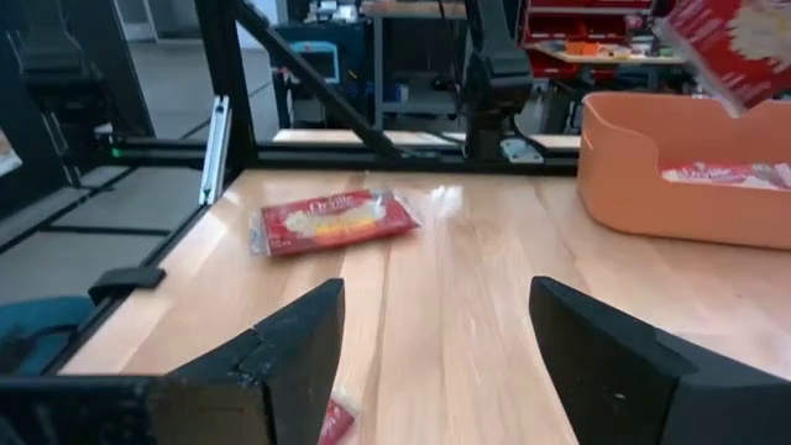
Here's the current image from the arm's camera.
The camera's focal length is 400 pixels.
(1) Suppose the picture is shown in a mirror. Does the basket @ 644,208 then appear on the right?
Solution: No
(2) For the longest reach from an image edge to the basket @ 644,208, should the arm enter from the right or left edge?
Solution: Left
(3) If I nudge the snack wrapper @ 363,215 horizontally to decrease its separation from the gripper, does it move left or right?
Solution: Right
